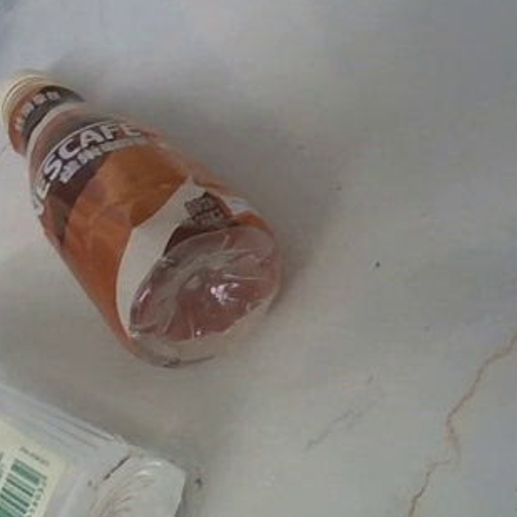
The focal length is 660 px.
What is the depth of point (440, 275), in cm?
20.4
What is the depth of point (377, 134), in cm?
22.9
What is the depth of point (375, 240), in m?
0.218
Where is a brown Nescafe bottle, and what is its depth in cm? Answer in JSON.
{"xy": [173, 256], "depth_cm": 18.3}
